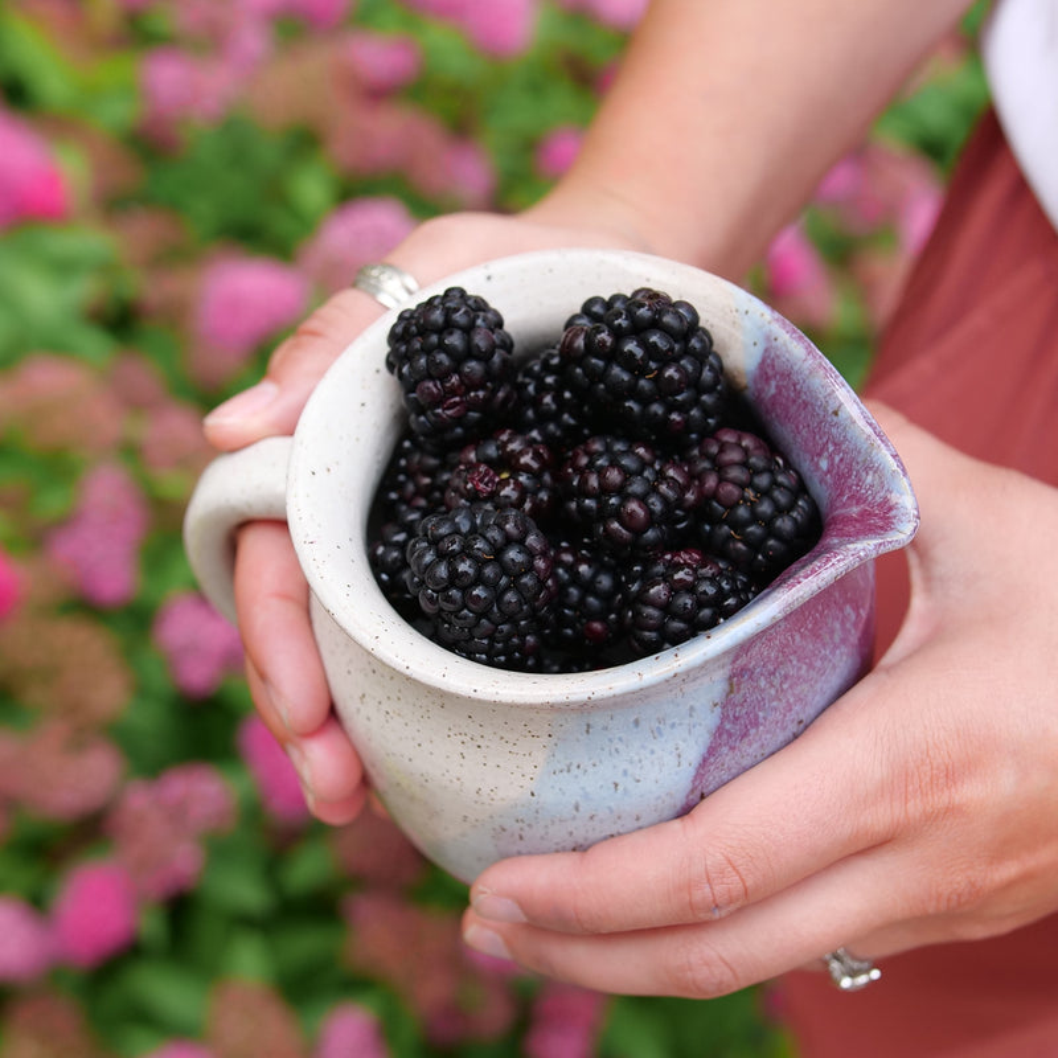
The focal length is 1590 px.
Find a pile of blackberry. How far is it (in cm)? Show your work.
Position in the image: (578, 486)
Edges: (392, 462), (820, 521)
Size in pixels = √((820 − 392)² + (521 − 462)²) = 432 px
True size ≈ 7.7 cm
Distance from the camera = focal length × true size / size in pixels = 1590 × 7.7 / 432 = 28.3 cm
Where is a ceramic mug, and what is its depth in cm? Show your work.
Position in the image: (598, 721)
Edges: (228, 615), (910, 536)
Size in pixels = √((910 − 228)² + (615 − 536)²) = 687 px
True size ≈ 11.8 cm
Distance from the camera = focal length × true size / size in pixels = 1590 × 11.8 / 687 = 27.3 cm
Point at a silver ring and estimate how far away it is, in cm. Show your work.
Position in the image: (385, 283)
Edges: (356, 275), (417, 290)
Size in pixels = √((417 − 356)² + (290 − 275)²) = 63 px
True size ≈ 1.3 cm
Distance from the camera = focal length × true size / size in pixels = 1590 × 1.3 / 63 = 32.8 cm
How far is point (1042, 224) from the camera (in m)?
0.36
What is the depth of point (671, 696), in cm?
25.8
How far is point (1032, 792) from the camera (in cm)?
28.9
